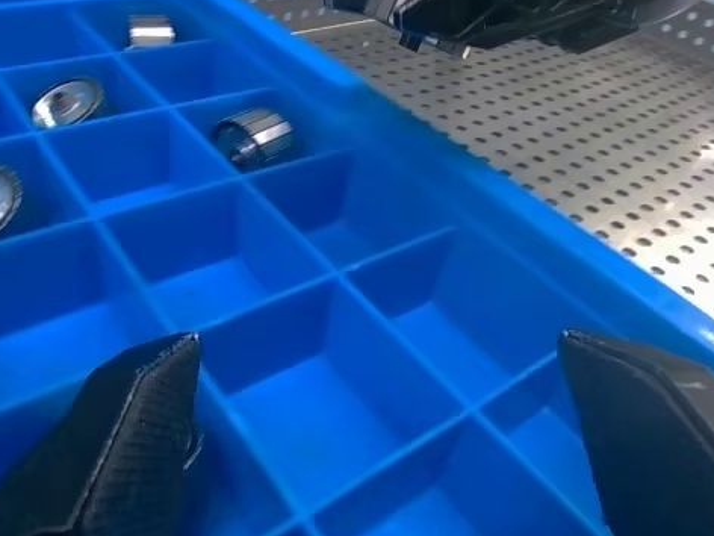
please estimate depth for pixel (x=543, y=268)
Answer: 19.2 cm.
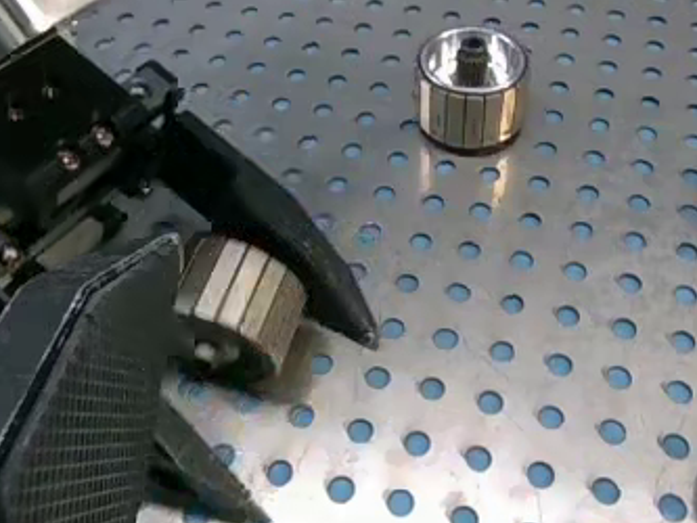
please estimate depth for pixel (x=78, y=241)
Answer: 20.3 cm.
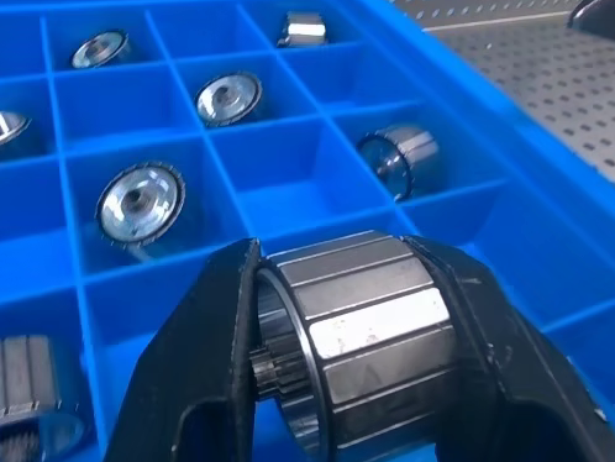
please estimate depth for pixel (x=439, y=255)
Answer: 8.0 cm.
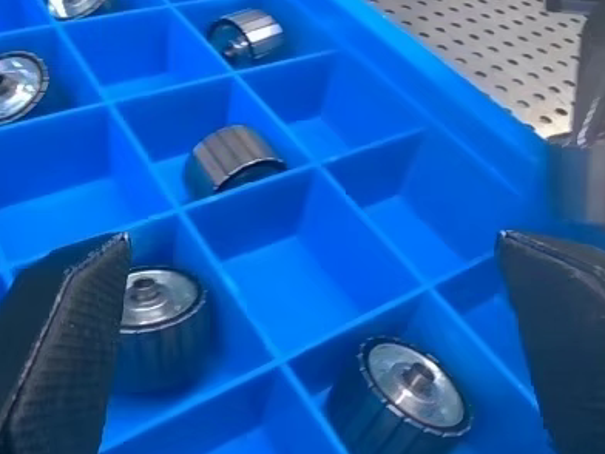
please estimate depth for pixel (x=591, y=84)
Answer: 19.4 cm.
